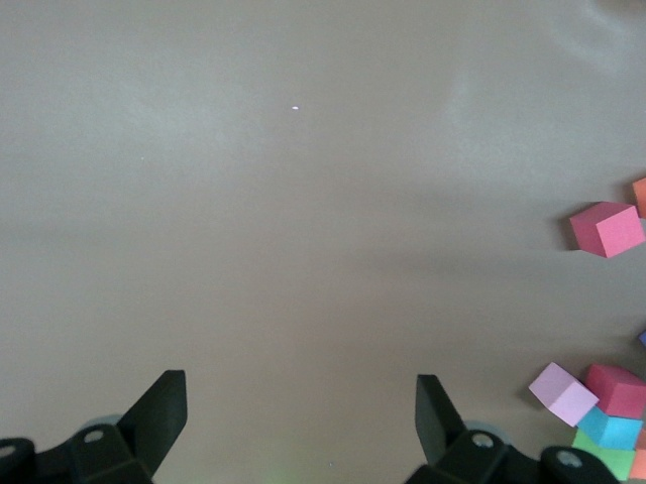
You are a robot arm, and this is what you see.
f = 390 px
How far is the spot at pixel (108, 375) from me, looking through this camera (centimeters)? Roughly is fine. Roughly 65 centimeters.
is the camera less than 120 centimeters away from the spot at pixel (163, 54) Yep.
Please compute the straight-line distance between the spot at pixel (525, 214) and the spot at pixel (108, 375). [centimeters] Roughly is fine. Just about 73 centimeters.
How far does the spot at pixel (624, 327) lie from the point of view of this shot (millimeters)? Close to 670 millimeters.
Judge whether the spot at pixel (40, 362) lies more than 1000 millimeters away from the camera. Nope.
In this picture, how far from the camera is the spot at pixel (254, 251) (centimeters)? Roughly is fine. Approximately 61 centimeters.
